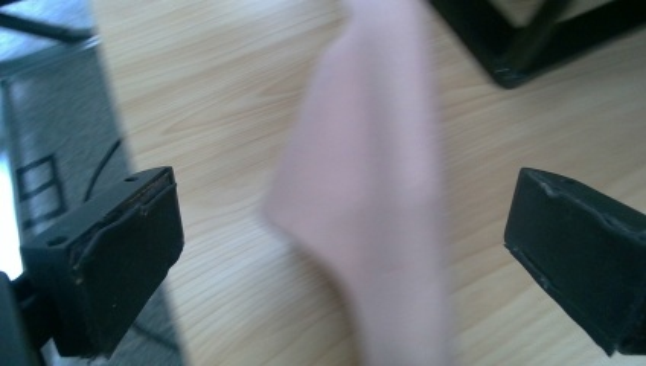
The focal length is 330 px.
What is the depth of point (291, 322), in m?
0.191
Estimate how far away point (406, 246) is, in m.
0.203
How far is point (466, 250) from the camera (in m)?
0.201
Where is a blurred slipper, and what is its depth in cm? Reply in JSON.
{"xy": [374, 199], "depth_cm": 21.5}
